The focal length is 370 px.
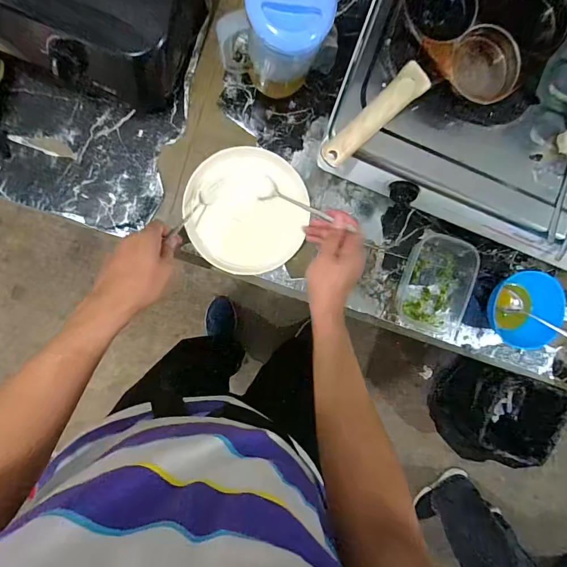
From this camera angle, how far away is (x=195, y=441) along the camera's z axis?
341 mm

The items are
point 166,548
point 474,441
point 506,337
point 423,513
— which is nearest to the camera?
point 166,548

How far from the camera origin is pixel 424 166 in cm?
53.7

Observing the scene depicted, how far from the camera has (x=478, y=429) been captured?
4.026 ft

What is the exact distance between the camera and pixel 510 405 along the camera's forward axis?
1.32 meters

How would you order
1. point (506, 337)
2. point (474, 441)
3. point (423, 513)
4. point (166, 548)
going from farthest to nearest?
point (423, 513), point (474, 441), point (506, 337), point (166, 548)

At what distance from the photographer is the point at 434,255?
0.65 meters

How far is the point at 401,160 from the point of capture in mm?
531

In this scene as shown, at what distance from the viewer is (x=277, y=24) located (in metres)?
0.42

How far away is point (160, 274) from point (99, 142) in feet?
0.93

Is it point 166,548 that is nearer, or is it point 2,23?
point 166,548

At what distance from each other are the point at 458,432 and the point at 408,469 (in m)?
0.41

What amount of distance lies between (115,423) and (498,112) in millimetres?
656

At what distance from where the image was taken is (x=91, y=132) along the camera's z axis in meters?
0.57

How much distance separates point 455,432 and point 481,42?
4.133 feet

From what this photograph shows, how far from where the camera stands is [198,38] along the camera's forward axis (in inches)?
22.00

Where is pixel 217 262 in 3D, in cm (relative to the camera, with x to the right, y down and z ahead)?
(-10.3, -3.2, 57.7)

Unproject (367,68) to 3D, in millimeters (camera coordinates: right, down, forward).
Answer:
(109, -281, 485)

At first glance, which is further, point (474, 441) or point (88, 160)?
point (474, 441)

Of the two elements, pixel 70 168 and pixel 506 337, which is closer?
pixel 70 168

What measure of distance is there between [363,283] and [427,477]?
134.9cm

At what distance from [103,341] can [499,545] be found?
1555mm

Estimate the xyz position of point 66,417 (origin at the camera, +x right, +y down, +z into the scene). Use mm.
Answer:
(-212, 130, 362)
